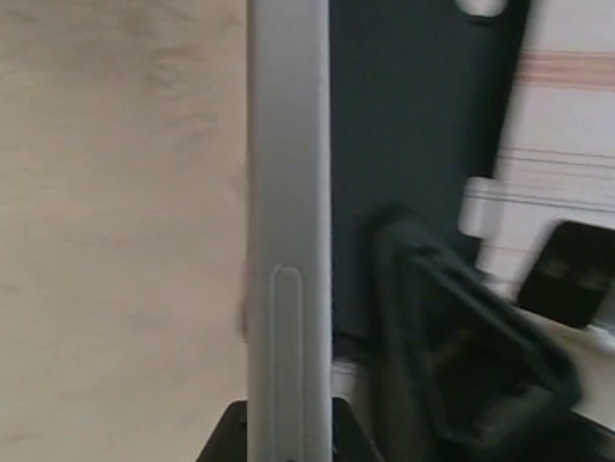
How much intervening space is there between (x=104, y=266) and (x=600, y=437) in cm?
18.3

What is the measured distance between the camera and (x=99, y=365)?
0.266 meters

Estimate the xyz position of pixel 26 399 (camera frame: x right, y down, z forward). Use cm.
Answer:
(-9.7, 5.8, 22.7)

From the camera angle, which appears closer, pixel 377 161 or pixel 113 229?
pixel 377 161

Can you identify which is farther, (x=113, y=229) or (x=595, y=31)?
(x=595, y=31)

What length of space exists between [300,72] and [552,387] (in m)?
0.170

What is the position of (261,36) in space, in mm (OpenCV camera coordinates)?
(-5, -19, 65)

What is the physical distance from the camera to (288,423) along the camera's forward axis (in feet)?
0.222

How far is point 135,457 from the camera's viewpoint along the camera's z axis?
30.3 centimetres

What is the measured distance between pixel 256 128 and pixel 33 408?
0.202 metres

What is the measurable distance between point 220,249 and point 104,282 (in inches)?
3.99

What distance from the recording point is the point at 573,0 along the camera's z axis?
575mm

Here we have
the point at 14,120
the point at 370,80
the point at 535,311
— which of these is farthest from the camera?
the point at 535,311

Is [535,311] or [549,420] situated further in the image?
[535,311]

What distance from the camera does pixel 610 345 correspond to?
0.237m

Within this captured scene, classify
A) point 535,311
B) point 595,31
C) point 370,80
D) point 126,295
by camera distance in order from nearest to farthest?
point 370,80
point 535,311
point 126,295
point 595,31

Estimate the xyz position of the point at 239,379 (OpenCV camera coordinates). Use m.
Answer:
(-0.042, 0.089, 0.405)

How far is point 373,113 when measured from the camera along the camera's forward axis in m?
0.183

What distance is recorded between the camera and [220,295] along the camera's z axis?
14.34 inches

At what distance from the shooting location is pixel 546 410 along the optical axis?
7.99 inches

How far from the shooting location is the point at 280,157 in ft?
0.217

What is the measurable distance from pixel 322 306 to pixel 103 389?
0.228 metres

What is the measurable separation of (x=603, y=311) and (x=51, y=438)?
203mm
